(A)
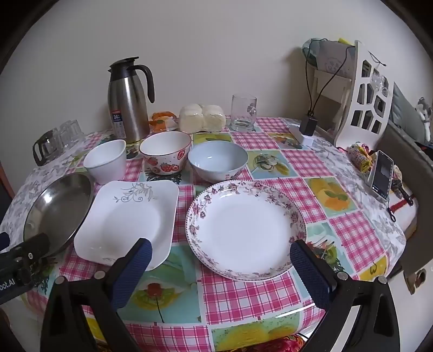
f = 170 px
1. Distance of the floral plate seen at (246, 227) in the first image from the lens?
It's about 251 mm away.
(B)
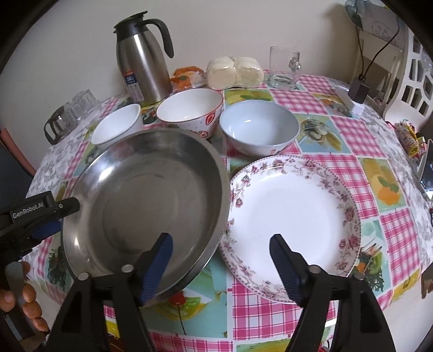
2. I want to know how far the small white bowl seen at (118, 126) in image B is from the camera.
About 295 mm from the camera.
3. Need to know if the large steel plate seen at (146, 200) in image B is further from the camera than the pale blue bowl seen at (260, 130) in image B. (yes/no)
no
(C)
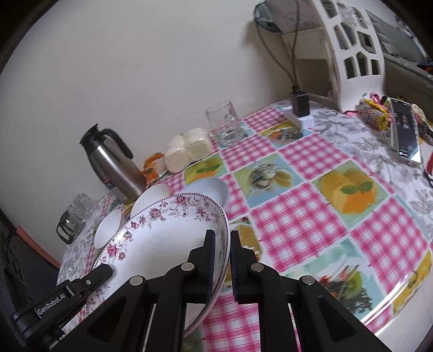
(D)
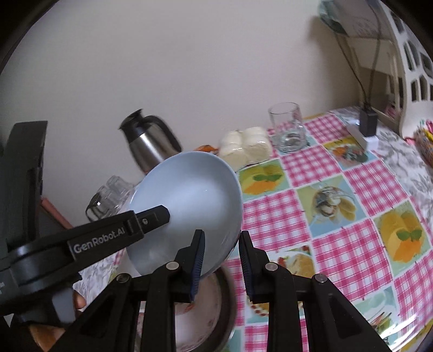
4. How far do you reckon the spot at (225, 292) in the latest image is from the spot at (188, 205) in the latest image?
Looks like 127 mm.
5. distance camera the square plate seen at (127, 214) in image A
255 mm from the camera.
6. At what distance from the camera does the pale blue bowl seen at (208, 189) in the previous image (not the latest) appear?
Close to 318 mm.
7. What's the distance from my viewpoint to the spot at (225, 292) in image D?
Close to 190 mm.
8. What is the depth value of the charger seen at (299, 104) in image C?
Somewhere near 352 mm.
